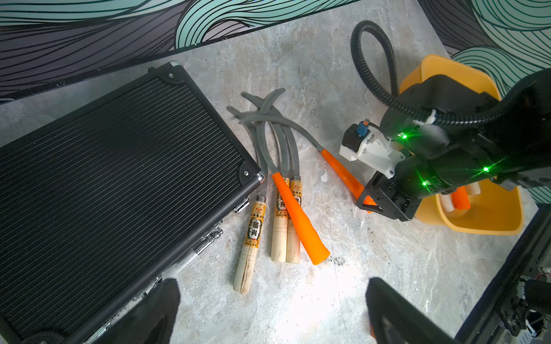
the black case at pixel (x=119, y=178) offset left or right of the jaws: 18 centimeters to the left
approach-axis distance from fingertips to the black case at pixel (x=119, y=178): 14 centimeters
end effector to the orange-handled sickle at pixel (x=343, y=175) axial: 27 centimeters
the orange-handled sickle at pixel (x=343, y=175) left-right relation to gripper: right
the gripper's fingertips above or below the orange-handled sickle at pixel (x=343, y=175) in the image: below
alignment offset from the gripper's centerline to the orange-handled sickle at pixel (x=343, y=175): 14 centimeters to the right, 8 centimeters down
